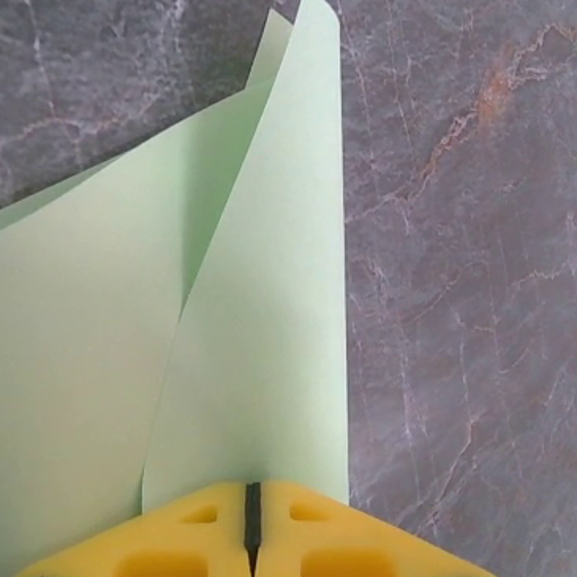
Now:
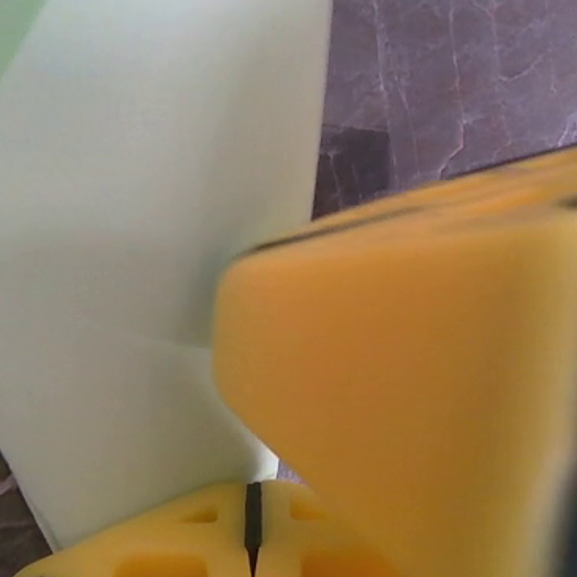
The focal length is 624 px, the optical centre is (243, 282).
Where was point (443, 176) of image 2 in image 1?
[454, 472]
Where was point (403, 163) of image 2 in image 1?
[423, 479]
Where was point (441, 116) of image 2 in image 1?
[454, 427]
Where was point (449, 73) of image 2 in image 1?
[460, 392]
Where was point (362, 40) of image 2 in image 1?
[393, 404]
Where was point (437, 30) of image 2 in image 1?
[450, 365]
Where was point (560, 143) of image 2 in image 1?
[550, 395]
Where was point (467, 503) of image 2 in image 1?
out of view
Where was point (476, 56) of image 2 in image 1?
[481, 367]
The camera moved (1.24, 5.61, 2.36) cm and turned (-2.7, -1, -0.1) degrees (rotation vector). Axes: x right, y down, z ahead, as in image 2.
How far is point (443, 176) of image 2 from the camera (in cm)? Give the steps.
Same point in image 1: (454, 472)
Lens distortion: small
Without the rotation = (454, 472) rotated by (2.7, 1, 0.1) degrees = (463, 442)
Parallax in y = 442 - 176 = 266 px
Pixels from centre = 442 - 282 = 160 px
Depth = (focal length * move down - pixels from centre * move ahead) / parallax = (624 * 5.61 - 160 * 2.36) / 266 = (3500.64 - 377.6) / 266 = 3123.04 / 266 = 11.7 cm
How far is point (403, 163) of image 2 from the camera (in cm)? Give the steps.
Same point in image 1: (423, 479)
Lens distortion: small
Without the rotation = (423, 479) rotated by (2.7, 1, 0.1) degrees = (432, 448)
Parallax in y = 448 - 163 = 285 px
Pixels from centre = 448 - 282 = 166 px
Depth = (focal length * move down - pixels from centre * move ahead) / parallax = (624 * 5.61 - 166 * 2.36) / 285 = (3500.64 - 391.76) / 285 = 3108.88 / 285 = 10.9 cm
